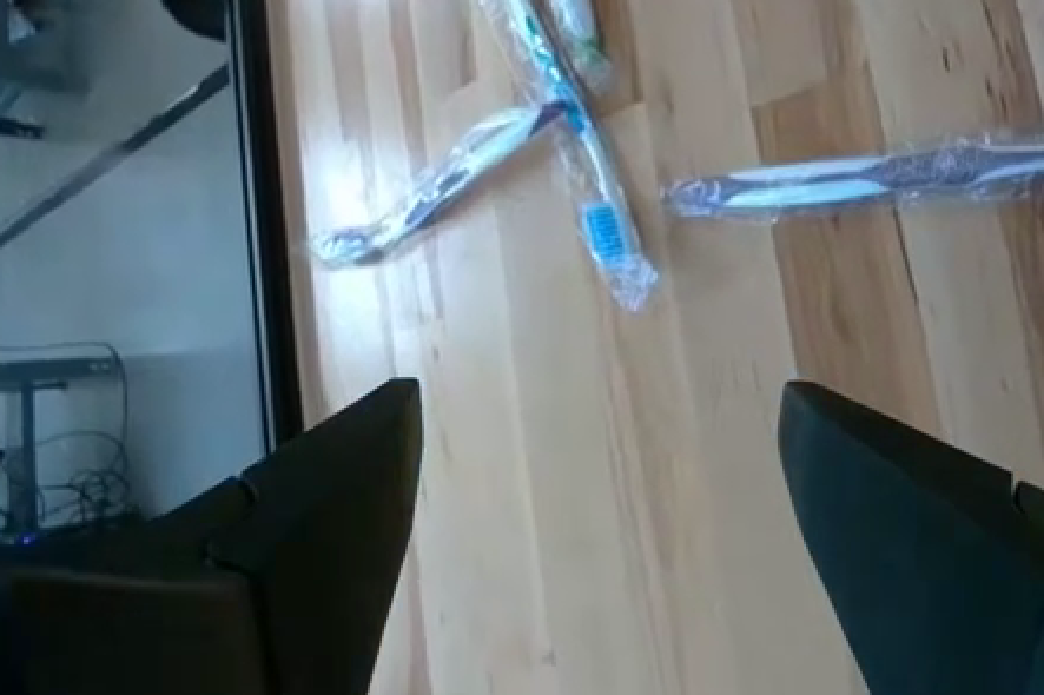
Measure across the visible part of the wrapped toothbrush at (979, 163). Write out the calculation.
Actual size ≈ 1.9 cm
Opposite edges: (977, 139), (983, 200)
Apparent size = sqrt((983 - 977)^2 + (200 - 139)^2) = 61 px
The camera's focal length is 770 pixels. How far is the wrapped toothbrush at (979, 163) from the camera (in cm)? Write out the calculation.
Depth = focal length * actual size / apparent size = 770 * 1.9 / 61 = 24.0 cm
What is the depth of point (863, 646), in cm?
8.6
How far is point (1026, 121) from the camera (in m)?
0.223
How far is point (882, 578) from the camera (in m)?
0.081
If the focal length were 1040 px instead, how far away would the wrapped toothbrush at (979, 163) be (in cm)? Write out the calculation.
Depth = focal length * actual size / apparent size = 1040 * 1.9 / 61 = 32.4 cm
